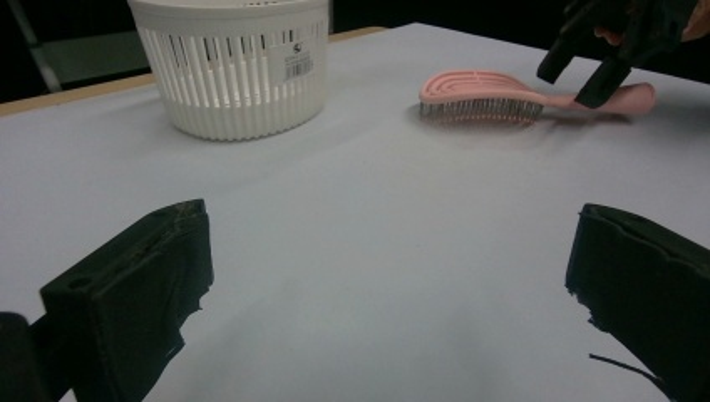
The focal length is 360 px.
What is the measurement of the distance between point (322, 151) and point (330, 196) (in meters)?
0.063

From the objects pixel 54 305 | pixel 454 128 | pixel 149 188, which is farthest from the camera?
pixel 454 128

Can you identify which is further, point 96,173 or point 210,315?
point 96,173

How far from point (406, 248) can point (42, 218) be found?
219 mm

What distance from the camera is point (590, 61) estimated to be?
53.1 cm

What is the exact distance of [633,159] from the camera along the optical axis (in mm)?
303

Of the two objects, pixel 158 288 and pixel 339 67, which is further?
pixel 339 67

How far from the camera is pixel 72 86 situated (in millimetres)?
1439

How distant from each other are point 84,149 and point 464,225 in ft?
0.958

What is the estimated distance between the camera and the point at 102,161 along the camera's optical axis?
27.1 cm

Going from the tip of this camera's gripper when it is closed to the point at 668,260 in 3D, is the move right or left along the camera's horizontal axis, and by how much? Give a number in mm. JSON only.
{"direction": "right", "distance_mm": 47}

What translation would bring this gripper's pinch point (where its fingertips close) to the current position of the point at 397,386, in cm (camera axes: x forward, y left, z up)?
(3.3, -0.8, -6.7)

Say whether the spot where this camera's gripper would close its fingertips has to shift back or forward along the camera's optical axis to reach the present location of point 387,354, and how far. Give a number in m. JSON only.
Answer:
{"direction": "forward", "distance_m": 0.043}

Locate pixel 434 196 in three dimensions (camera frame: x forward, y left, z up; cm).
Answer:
(25.1, -5.5, 0.3)

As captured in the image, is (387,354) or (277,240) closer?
(387,354)

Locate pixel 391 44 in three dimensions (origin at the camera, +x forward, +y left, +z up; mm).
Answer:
(573, -57, 248)

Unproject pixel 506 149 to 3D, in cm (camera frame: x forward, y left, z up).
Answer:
(30.9, -12.9, 4.4)

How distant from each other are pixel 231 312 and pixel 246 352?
23mm

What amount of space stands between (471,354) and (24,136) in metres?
0.373

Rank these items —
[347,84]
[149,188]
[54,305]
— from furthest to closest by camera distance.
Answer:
[347,84]
[149,188]
[54,305]

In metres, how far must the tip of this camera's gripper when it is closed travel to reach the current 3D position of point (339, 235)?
0.105

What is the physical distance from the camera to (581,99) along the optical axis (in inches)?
12.21

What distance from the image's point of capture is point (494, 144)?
1.035 feet

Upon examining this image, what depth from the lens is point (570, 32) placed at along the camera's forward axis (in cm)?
34.2

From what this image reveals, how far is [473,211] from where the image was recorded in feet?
0.783

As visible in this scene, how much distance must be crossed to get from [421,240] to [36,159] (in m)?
0.287

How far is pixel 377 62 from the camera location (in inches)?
19.35
